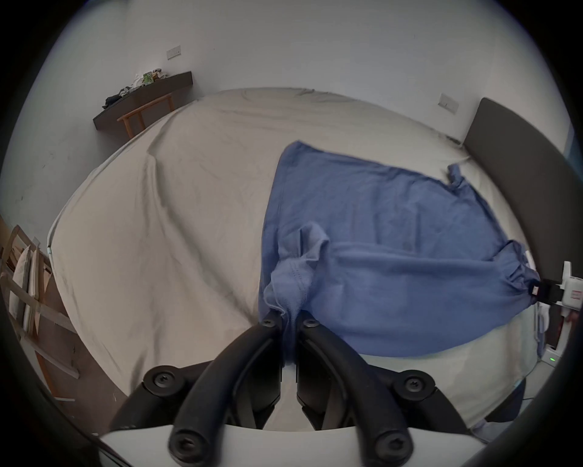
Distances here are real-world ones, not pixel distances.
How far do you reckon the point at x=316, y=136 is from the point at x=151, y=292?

19.3 inches.

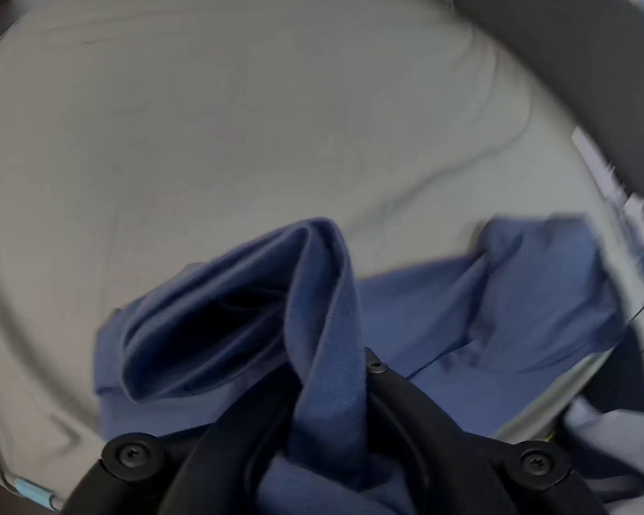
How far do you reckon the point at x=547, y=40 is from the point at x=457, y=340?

41.2 inches.

